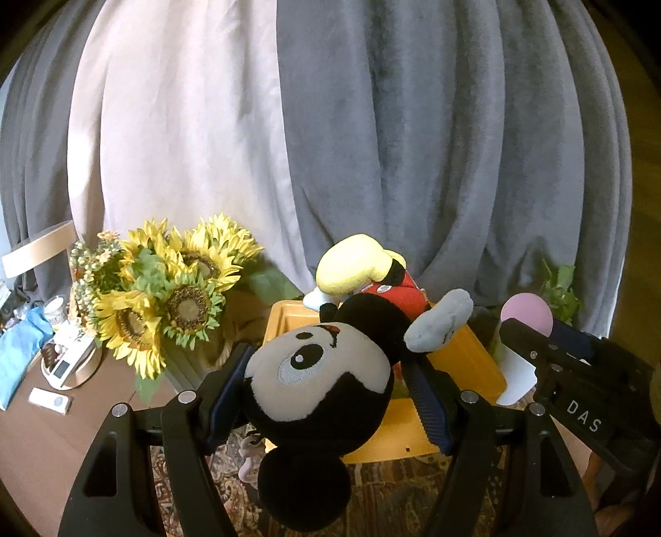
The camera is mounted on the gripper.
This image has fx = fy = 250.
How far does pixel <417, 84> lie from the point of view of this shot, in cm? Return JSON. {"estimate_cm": 26.0}
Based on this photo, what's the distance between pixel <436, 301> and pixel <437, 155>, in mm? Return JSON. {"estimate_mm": 245}
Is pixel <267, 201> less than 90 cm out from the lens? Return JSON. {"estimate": true}
